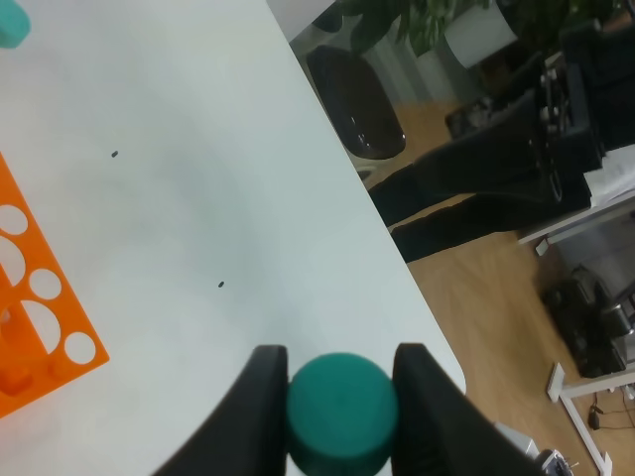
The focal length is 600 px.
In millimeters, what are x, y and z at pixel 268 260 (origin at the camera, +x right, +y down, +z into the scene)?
(-47, 16, 512)

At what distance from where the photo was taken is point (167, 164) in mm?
465

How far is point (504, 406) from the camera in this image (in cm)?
250.6

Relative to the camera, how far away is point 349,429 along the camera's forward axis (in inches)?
4.09

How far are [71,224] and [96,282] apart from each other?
0.039 meters

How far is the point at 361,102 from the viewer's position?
1386mm

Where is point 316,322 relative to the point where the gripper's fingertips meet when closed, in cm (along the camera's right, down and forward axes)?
(-1.0, 4.1, 40.3)

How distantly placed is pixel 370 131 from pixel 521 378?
1.772m

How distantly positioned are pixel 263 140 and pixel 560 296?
3376 millimetres

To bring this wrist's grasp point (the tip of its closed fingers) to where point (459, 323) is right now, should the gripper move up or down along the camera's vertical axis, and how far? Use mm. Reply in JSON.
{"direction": "down", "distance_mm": 309}

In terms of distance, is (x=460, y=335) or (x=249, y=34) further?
(x=460, y=335)

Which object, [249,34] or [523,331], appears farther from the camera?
[523,331]

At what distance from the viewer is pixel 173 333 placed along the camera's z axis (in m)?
0.406

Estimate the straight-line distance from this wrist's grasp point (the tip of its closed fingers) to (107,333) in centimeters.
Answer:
27.9

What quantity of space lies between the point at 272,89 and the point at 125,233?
0.271m

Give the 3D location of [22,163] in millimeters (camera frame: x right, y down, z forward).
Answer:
(-182, -47, 368)

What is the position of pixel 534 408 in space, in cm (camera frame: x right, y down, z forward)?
(93.7, 73.9, 269.0)

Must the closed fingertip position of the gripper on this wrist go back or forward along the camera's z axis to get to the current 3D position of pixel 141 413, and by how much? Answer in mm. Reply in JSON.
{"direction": "forward", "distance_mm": 241}

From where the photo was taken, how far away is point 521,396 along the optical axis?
264.3 centimetres

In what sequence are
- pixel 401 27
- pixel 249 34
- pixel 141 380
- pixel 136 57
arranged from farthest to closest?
1. pixel 401 27
2. pixel 249 34
3. pixel 136 57
4. pixel 141 380

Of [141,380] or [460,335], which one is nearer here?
[141,380]

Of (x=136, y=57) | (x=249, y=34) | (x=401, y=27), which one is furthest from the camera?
(x=401, y=27)

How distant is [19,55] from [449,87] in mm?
3183

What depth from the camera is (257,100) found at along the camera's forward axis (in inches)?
23.26

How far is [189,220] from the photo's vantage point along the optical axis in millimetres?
459

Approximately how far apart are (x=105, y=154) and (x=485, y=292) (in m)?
2.540

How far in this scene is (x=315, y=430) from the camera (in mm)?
104
